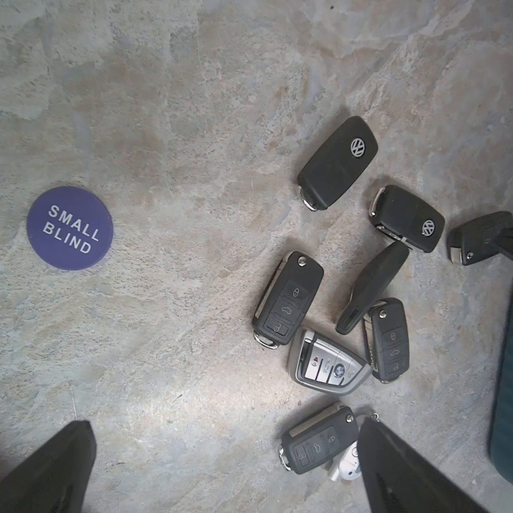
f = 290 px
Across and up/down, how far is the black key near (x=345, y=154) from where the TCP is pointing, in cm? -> 8.2 centimetres to the right and 6.4 centimetres up
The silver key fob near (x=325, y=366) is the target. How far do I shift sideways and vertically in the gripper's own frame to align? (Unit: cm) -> 7.5 centimetres to the right and 7.5 centimetres down
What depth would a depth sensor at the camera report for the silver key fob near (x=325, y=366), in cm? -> 22.1 centimetres
